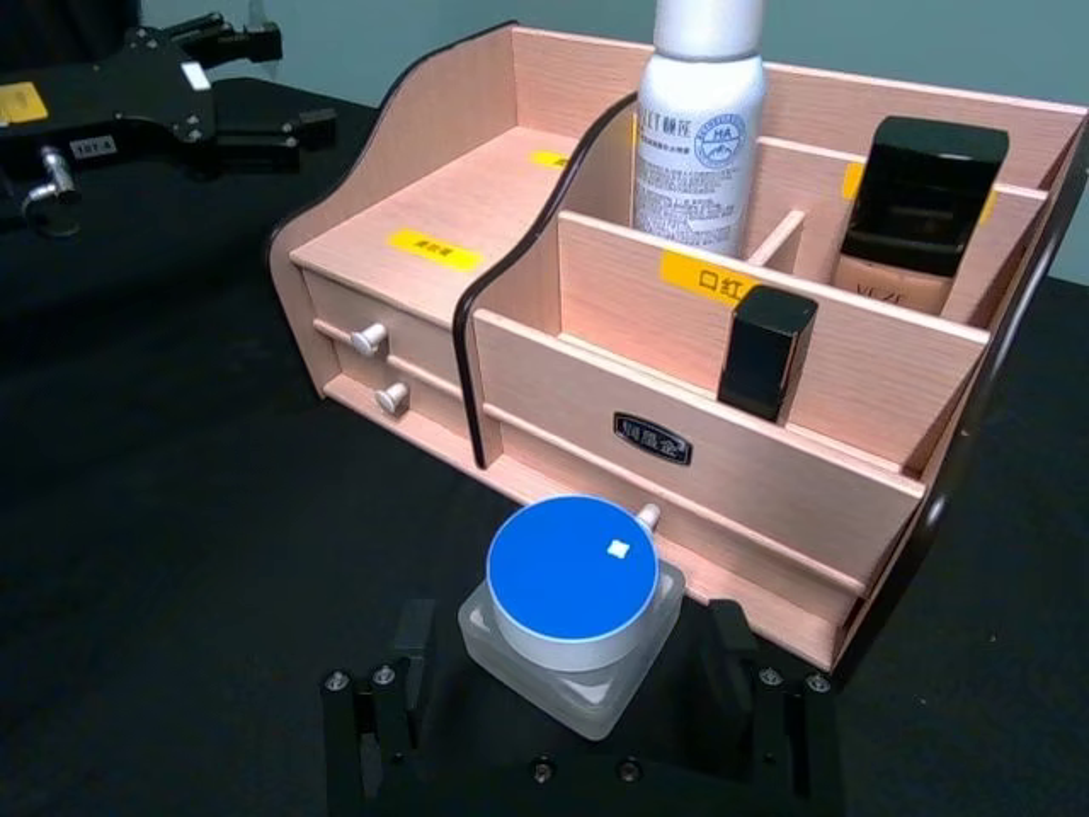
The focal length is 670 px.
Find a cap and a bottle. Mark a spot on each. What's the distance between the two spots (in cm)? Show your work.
Cap: at (693, 29), depth ~ 20.9 cm
Bottle: at (701, 89), depth ~ 21.7 cm
Difference across the image ~ 1.6 cm
Depth difference = 21.7 - 20.9 = 0.8 cm
Total distance = sqrt(difference across the image**2 + depth difference**2) = sqrt(1.6**2 + 0.8**2) = 1.8 cm
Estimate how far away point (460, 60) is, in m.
0.343
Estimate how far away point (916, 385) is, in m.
0.219
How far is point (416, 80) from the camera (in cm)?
32.4
